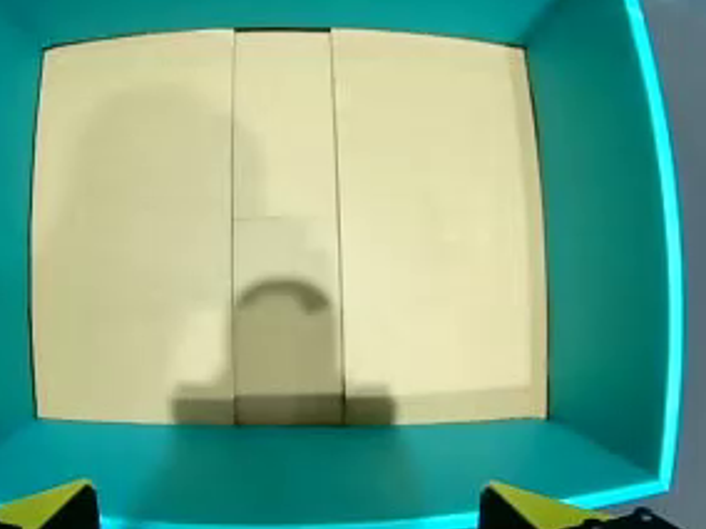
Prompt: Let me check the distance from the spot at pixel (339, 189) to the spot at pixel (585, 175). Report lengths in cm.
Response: 15.6

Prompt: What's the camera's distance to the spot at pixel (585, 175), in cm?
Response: 29.7

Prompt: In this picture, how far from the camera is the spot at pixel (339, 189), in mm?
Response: 337

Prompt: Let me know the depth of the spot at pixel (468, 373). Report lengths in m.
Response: 0.341

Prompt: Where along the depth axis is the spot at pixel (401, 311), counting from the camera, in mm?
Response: 338

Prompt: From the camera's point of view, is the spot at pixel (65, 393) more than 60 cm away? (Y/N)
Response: N

